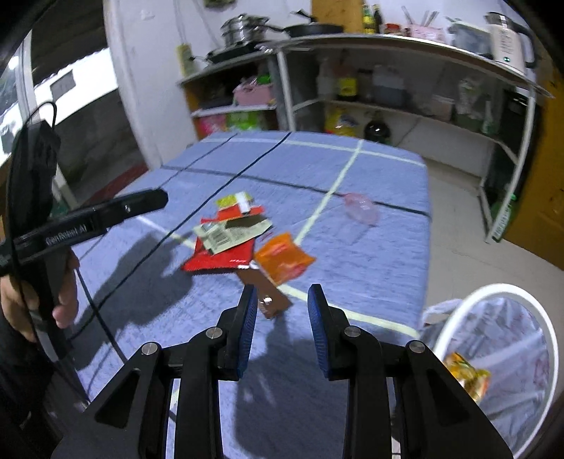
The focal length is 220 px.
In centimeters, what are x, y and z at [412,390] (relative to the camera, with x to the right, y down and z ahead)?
(4.2, 4.9, 4.7)

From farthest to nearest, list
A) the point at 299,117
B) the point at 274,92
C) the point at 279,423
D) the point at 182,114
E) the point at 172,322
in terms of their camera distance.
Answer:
the point at 182,114
the point at 299,117
the point at 274,92
the point at 172,322
the point at 279,423

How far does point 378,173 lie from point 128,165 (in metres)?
2.861

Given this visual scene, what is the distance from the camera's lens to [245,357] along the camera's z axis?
75 millimetres

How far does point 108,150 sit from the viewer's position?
6.689 feet

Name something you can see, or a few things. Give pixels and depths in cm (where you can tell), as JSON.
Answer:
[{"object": "brown wrapper", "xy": [266, 293], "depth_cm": 18.8}, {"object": "tiled floor", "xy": [455, 219], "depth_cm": 75.8}, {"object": "red packet", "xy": [226, 258], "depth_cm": 21.0}, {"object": "white bin", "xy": [494, 364]}]

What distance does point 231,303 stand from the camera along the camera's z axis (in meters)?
0.189

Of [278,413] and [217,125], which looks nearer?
[278,413]

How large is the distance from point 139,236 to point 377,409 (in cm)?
35.0

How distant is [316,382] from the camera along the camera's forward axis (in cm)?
13.0

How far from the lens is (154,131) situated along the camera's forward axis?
103.2 centimetres

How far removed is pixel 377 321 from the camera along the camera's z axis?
0.155 m

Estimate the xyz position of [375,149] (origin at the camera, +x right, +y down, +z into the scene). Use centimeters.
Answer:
(18.4, -17.0, 36.8)

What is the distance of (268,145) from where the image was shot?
17.45 inches

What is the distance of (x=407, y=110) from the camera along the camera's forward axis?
2.464 ft

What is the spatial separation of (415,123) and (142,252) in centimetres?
128.1

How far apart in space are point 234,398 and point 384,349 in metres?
0.121

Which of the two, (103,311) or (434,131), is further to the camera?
(434,131)
